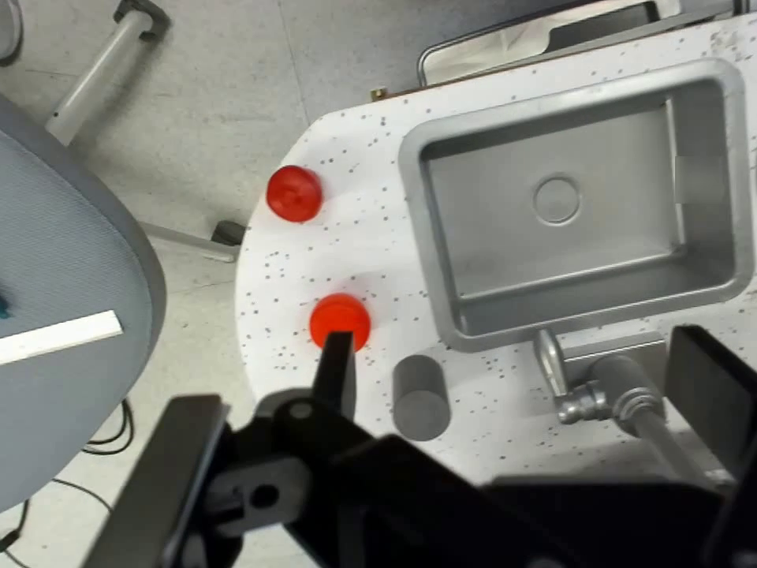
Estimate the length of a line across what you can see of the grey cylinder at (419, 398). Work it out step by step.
Actual span ≈ 4.0 cm
Opposite edges: (393, 398), (448, 398)
Apparent span = 448 - 393 = 55 px
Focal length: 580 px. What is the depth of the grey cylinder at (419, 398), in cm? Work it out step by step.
Depth = focal length × actual span / apparent span = 580 × 4.0 / 55 = 42.2 cm
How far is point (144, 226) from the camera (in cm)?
87.6
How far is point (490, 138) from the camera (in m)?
0.464
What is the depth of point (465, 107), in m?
0.424
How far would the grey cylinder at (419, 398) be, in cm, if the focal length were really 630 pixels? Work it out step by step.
Depth = focal length × actual span / apparent span = 630 × 4.0 / 55 = 45.8 cm
